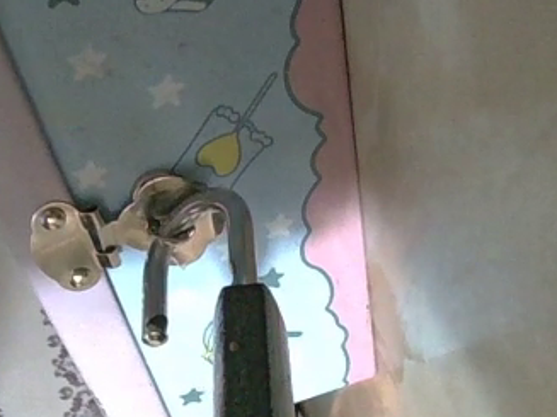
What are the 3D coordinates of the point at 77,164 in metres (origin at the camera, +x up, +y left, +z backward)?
(0.008, 0.038, -0.125)

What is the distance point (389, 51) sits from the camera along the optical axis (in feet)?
0.361

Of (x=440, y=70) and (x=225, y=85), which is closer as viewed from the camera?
(x=440, y=70)

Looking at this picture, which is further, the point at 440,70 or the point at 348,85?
the point at 348,85

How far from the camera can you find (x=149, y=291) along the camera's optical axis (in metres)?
0.128

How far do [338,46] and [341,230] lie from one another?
4.5 centimetres

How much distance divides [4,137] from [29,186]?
11 millimetres

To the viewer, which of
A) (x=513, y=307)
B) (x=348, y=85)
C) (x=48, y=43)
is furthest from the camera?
(x=348, y=85)

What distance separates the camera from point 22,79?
0.113 meters

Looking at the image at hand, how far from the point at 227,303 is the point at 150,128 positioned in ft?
0.122

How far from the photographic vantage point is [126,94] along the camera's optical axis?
0.394ft

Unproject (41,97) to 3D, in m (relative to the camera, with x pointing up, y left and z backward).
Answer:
(0.019, 0.041, -0.116)

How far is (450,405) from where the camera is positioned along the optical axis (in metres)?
0.132

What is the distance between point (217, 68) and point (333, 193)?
0.133ft

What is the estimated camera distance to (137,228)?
0.131 meters

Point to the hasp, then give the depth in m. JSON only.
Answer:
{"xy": [91, 234], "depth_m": 0.132}

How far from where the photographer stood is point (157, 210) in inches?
5.19

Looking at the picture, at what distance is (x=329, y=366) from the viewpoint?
185 millimetres
